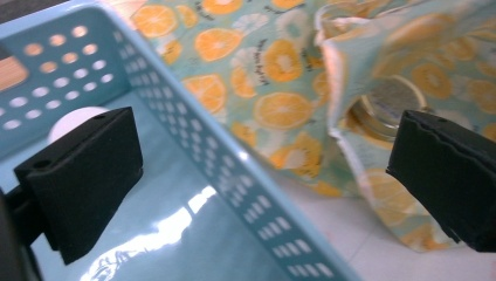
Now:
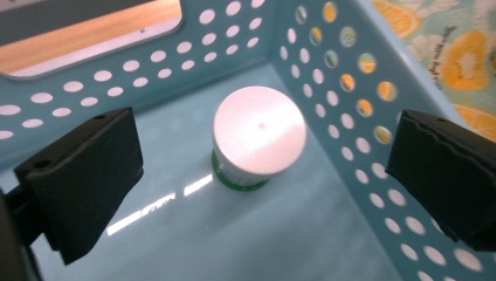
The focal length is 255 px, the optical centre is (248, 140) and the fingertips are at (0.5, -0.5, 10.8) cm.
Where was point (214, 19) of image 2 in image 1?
[57, 67]
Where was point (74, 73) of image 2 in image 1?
out of view
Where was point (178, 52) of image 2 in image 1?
[36, 96]
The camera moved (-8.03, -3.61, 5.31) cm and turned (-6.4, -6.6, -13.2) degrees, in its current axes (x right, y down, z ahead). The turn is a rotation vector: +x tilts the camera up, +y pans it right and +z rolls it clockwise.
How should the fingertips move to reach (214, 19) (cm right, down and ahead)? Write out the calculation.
Match in image 1: (57, 67)
Lens distortion: small
Without the rotation = (57, 67) rotated by (6.4, 6.6, 13.2) degrees = (115, 4)
Parallax in x = 115 - 214 = -99 px
Pixels from centre = 115 - 248 = -133 px
Depth = (focal length * move right - pixels from centre * move ahead) / parallax = (255 * (-8.03) - (-133) * 5.31) / (-99) = (-2047.65 - (-706.23)) / (-99) = -1341.42 / (-99) = 13.5 cm
Right of the camera = (x - centre x) * depth / focal length = (214 - 248) * 13.5 / 255 = -1.8 cm
Down from the camera = (y - centre y) * depth / focal length = (19 - 140) * 13.5 / 255 = -6.4 cm
From the fingertips = (right, down, depth) - fingertips = (-1.8, -6.4, 13.5) - (0.5, -0.5, 10.8) = (-2.3, -5.9, 2.7) cm
If I closed now, would that point be between the fingertips? no
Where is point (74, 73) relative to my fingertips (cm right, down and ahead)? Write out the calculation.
Match in image 1: out of view, so can't triangulate
Depth by eye: about 12.1 cm
Right of the camera = (x - centre x) * depth / focal length = (74 - 248) * 12.1 / 255 = -8.3 cm
Down from the camera = (y - centre y) * depth / focal length = (73 - 140) * 12.1 / 255 = -3.2 cm
From the fingertips = (right, down, depth) - fingertips = (-8.3, -3.2, 12.1) - (0.5, -0.5, 10.8) = (-8.8, -2.7, 1.3) cm
If I closed now, would that point be between the fingertips? no
